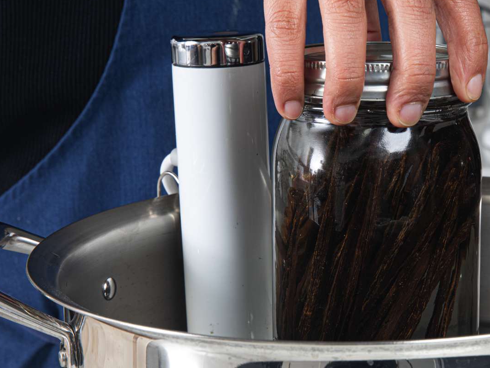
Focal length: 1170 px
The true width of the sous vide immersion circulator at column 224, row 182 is 5 cm.
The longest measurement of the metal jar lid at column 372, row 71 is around 7 cm.
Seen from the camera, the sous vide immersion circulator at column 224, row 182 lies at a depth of 61 cm.
